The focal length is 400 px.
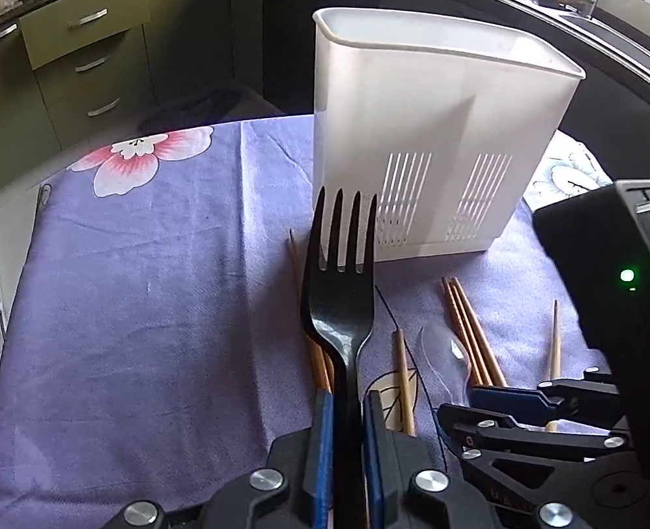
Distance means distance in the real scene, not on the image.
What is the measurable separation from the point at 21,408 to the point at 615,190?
31.5cm

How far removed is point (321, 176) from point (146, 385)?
0.525 ft

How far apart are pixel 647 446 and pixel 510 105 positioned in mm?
175

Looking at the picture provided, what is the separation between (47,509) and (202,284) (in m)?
0.182

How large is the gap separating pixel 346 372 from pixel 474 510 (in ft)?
0.223

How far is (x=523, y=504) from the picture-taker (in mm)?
91

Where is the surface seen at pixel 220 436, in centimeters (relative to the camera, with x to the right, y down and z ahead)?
(-5.9, 9.2, 20.0)

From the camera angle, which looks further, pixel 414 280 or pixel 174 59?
pixel 174 59

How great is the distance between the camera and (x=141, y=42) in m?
1.356

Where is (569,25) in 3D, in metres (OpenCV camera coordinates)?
(0.507, -0.531, 0.629)

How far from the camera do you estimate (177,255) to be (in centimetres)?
28.0

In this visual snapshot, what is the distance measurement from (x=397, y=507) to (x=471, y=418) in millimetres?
116

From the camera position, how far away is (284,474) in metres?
0.078

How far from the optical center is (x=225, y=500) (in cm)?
6.9

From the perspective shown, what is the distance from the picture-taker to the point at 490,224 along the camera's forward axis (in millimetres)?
267

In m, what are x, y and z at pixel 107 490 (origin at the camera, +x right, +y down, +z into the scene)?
(-0.124, 0.122, 0.174)

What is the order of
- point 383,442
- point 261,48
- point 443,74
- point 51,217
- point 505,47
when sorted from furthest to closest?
1. point 261,48
2. point 51,217
3. point 505,47
4. point 443,74
5. point 383,442

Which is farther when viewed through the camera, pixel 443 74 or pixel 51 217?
pixel 51 217

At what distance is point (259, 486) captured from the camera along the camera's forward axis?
0.074 metres

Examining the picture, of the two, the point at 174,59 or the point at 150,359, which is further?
the point at 174,59

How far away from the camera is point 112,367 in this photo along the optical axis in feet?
0.728

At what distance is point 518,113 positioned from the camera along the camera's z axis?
0.189 metres

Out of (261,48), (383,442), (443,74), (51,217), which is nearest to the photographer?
(383,442)
